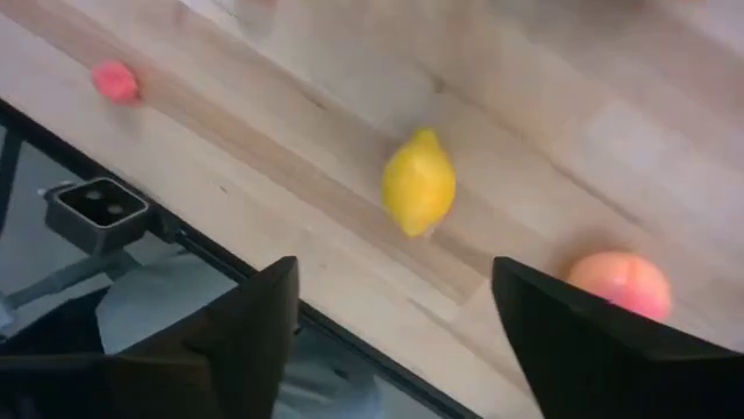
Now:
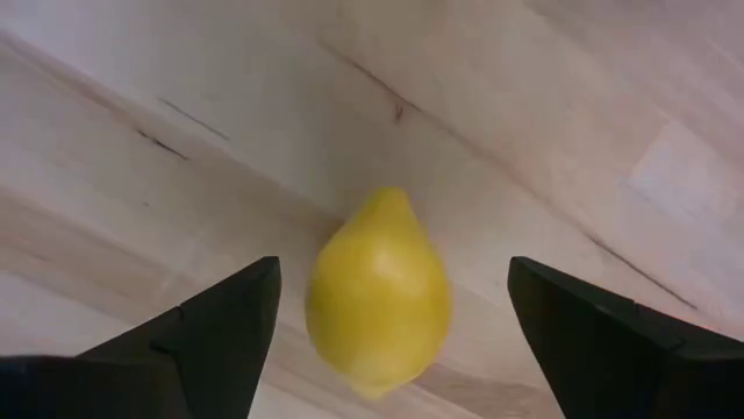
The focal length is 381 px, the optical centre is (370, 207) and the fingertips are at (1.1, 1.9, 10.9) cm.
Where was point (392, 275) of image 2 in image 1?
[424, 174]
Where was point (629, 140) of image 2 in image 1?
[585, 105]
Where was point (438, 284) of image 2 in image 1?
[448, 180]
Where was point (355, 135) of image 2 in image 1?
[411, 99]
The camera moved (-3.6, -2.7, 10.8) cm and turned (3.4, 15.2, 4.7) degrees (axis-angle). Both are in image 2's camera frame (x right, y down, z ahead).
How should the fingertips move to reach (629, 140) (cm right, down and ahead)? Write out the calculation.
Match in image 1: (585, 105)
Lens distortion: small
Corrected for the turn = (585, 105) rotated by (-3.4, -15.2, -4.7) degrees = (458, 126)
Parallax in x = 458 - 629 = -171 px
Pixels from centre = 458 - 370 = 88 px
Depth = (focal length · move right - pixels from centre · move ahead) / parallax = (381 · (-3.6) - 88 · 10.8) / (-171) = (-1371.6 - 950.4) / (-171) = -2322 / (-171) = 13.6 cm
Right of the camera ≈ 9.4 cm
Down from the camera ≈ -2.4 cm
Offset = (right, down, depth) - fingertips = (9.4, -2.4, 13.6) - (1.1, 1.9, 10.9) = (8.3, -4.3, 2.7) cm
Would closing now pinch that exact spot? no
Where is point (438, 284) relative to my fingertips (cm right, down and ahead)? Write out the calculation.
Match in image 1: (448, 180)
Lens distortion: small
Corrected for the turn = (448, 180) rotated by (-3.4, -15.2, -4.7) degrees = (344, 201)
Parallax in x = 344 - 438 = -94 px
Pixels from centre = 344 - 370 = -26 px
Depth = (focal length · move right - pixels from centre · move ahead) / parallax = (381 · (-3.6) - (-26) · 10.8) / (-94) = (-1371.6 - (-280.8)) / (-94) = -1090.8 / (-94) = 11.6 cm
Right of the camera = (x - centre x) · depth / focal length = (438 - 370) · 11.6 / 381 = 2.1 cm
Down from the camera = (y - centre y) · depth / focal length = (284 - 207) · 11.6 / 381 = 2.3 cm
Offset = (right, down, depth) - fingertips = (2.1, 2.3, 11.6) - (1.1, 1.9, 10.9) = (1.0, 0.4, 0.7) cm
Would closing now pinch that exact spot? yes
